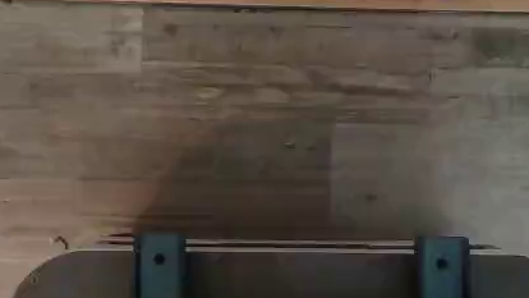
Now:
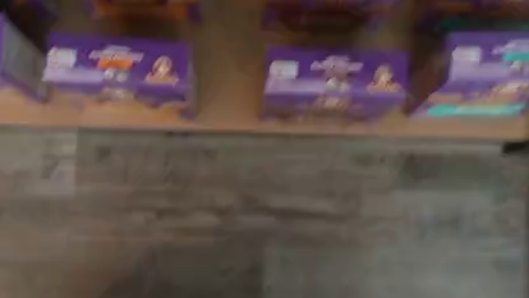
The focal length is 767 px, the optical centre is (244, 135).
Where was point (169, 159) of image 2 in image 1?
[236, 35]
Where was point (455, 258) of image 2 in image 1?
[526, 136]
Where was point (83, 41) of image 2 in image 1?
out of view
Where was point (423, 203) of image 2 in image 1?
[496, 80]
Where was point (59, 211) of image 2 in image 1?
[128, 87]
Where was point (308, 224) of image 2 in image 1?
[376, 101]
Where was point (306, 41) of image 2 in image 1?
out of view
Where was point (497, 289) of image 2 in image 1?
out of view
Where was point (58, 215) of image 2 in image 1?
[127, 91]
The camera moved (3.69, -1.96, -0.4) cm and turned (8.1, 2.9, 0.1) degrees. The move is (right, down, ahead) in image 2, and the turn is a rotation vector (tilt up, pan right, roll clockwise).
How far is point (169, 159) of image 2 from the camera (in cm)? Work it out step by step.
In image 1: (236, 35)
Lens distortion: small
With the camera's turn undone = (236, 35) rotated by (-8.1, -2.9, -0.1) degrees = (197, 144)
Shift in x = 197 - 169 = 28 px
Pixels from centre = 197 - 244 = -47 px
Depth = (focal length * move right - pixels from centre * move ahead) / shift = (767 * 3.69 - (-47) * (-0.4)) / 28 = (2830.23 - 18.8) / 28 = 2811.43 / 28 = 100.4 cm
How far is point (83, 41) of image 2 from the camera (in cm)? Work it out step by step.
In image 1: out of view, so can't triangulate
Estimated depth: about 74.8 cm
